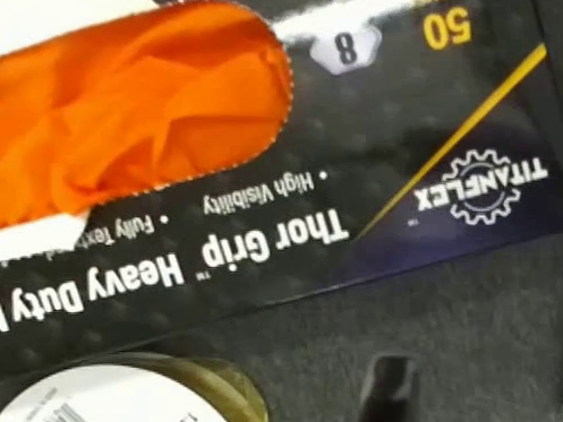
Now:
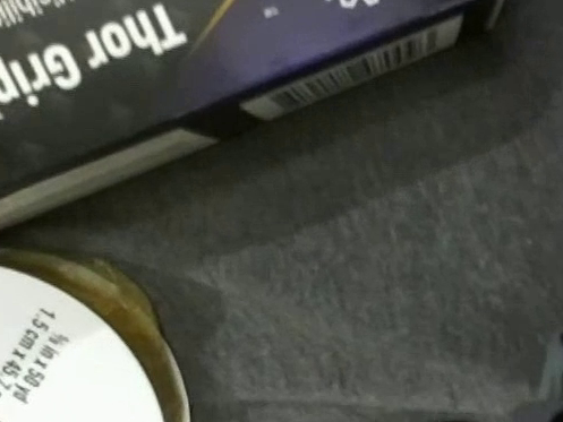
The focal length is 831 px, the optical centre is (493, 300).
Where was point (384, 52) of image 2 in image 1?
[493, 253]
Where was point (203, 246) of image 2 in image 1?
[321, 367]
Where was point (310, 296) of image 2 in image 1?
out of view
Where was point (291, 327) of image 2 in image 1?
out of view
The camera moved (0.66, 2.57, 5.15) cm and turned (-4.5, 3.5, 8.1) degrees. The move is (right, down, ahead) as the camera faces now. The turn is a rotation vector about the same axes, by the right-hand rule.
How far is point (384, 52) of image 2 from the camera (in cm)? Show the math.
Match in image 1: (493, 253)
Lens distortion: small
Without the rotation = (493, 253) rotated by (4.5, -3.5, -8.1) degrees = (431, 191)
Shift in y = 191 − 52 = 139 px
Pixels from centre = 191 − 300 = -109 px
Depth = (focal length × move down − pixels from centre × move ahead) ÷ shift = (831 × 2.57 − (-109) × 5.15) ÷ 139 = (2135.67 − (-561.35)) ÷ 139 = 2697.02 ÷ 139 = 19.4 cm
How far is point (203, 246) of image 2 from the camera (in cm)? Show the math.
Match in image 1: (321, 367)
Lens distortion: small
Without the rotation = (321, 367) rotated by (4.5, -3.5, -8.1) degrees = (275, 330)
Shift in y = 330 − 246 = 84 px
Pixels from centre = 330 − 300 = 30 px
Depth = (focal length × move down − pixels from centre × move ahead) ÷ shift = (831 × 2.57 − 30 × 5.15) ÷ 84 = (2135.67 − 154.5) ÷ 84 = 1981.17 ÷ 84 = 23.6 cm
